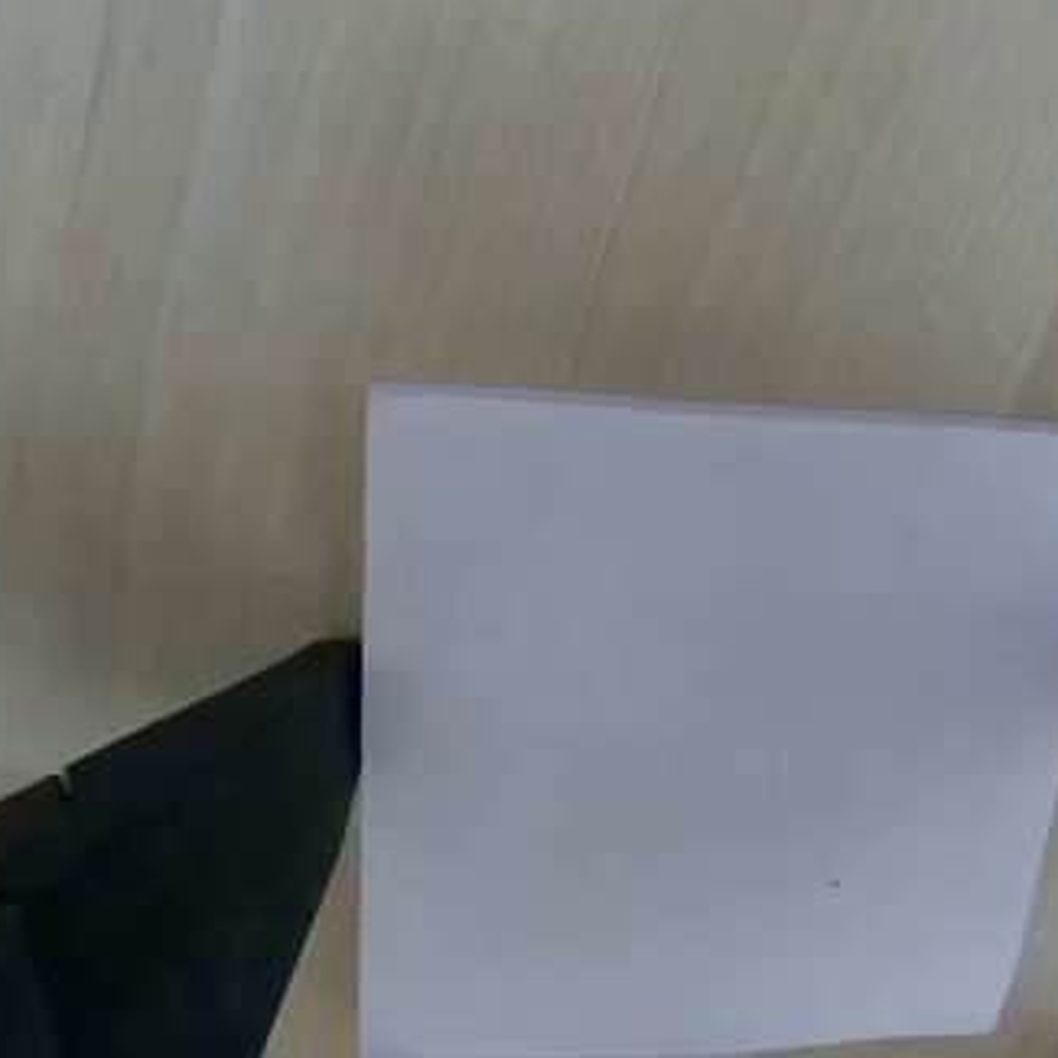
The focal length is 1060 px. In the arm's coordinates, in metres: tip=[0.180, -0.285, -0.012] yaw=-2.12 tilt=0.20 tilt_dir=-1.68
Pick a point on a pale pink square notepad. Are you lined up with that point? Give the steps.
Pale pink square notepad: at (730, 714)
Spot straight below the gripper: (738, 695)
Error right in the image ≈ -0.003 m
Error up in the image ≈ 0.004 m
Image right, in the arm's axes = (cos(yaw), sin(yaw)) = (cos(-2.12), sin(-2.12)) = (-0.522, -0.853)
Image up, in the arm's axes = (-sin(yaw), cos(yaw)) = (0.853, -0.522)
Move = error right · image right + error up · image up = -0.003 · (-0.522, -0.853) + 0.004 · (0.853, -0.522) = (0.005, 0.000) m
Target = tip + move = (0.180, -0.285) + (0.005, 0.000) = (0.185, -0.285) m
Distance to move = √(0.005² + 0.000²) = 0.005 m
Lined up (within 0.02 m)? 0.005 < 0.02, so yes
